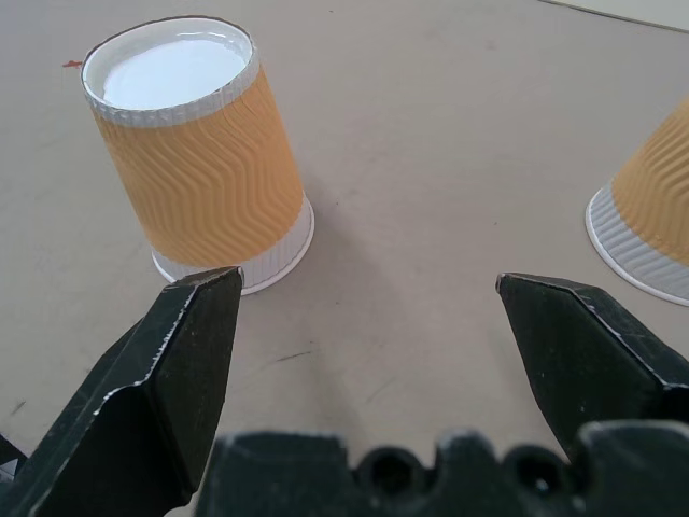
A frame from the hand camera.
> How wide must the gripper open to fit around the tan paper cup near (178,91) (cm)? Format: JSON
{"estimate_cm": 5.9}
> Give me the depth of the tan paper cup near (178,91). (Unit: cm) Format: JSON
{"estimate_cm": 12.9}
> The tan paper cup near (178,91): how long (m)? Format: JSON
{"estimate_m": 0.105}
